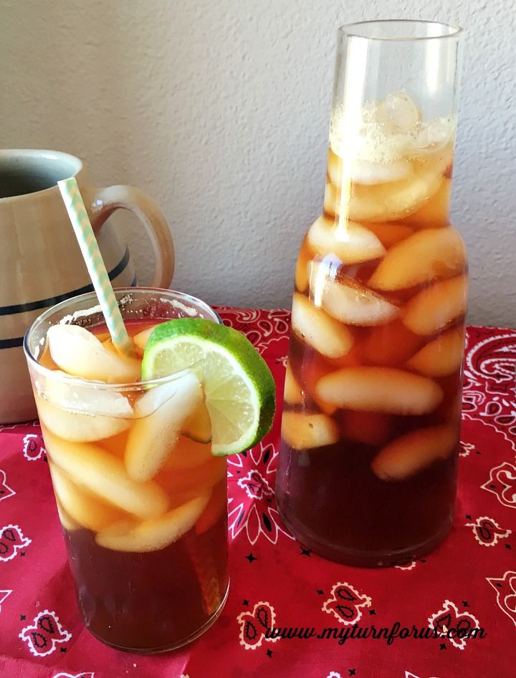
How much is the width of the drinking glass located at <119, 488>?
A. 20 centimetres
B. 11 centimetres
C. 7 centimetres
C
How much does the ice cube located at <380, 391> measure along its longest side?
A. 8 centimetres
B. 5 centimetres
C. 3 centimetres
B
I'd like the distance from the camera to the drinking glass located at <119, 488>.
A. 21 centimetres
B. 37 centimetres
B
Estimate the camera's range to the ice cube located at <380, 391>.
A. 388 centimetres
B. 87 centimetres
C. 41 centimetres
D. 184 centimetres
C
